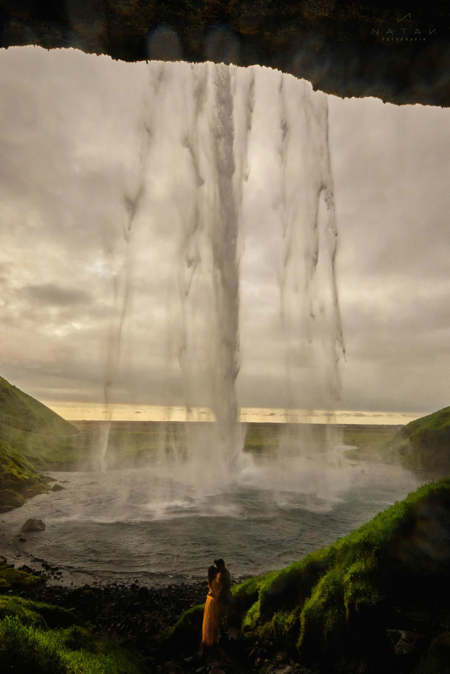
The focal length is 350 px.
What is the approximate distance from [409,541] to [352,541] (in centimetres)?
142

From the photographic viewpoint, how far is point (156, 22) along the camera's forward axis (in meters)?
11.0

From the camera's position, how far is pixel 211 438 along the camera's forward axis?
52.5 metres

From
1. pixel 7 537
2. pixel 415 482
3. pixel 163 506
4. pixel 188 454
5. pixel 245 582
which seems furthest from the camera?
pixel 188 454

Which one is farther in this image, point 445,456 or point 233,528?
point 445,456

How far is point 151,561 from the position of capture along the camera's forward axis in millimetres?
19812

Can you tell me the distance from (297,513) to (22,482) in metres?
28.4

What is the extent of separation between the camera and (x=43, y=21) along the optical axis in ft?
36.0

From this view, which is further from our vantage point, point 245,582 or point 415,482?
point 415,482

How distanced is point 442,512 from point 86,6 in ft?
58.3

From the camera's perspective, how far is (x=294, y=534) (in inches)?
988

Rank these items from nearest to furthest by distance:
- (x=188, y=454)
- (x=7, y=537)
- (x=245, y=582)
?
(x=245, y=582) → (x=7, y=537) → (x=188, y=454)

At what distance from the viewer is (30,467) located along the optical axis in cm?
4559

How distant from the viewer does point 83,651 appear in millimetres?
8086

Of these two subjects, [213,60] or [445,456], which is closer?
[213,60]

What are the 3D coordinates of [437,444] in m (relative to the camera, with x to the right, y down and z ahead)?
(33.76, 17.09, 55.19)

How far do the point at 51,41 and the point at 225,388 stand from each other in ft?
134

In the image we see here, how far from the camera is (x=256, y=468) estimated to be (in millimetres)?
58094

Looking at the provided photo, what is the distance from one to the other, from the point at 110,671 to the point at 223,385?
134ft

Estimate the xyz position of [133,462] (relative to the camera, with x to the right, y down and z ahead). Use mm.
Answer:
(-19443, 26721, 73938)

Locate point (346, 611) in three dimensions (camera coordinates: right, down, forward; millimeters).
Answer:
(2828, 6394, 8070)

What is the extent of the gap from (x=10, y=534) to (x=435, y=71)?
33.8 metres

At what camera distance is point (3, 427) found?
55938 mm
